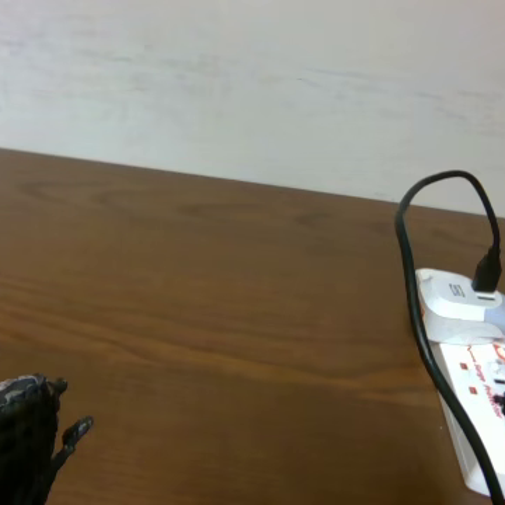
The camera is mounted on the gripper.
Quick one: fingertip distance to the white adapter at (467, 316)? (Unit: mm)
277 mm
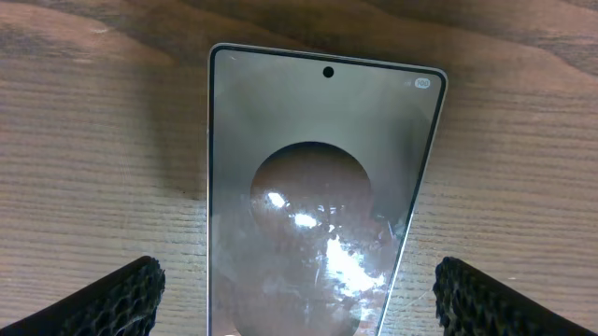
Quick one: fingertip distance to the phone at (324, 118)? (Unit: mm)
51 mm
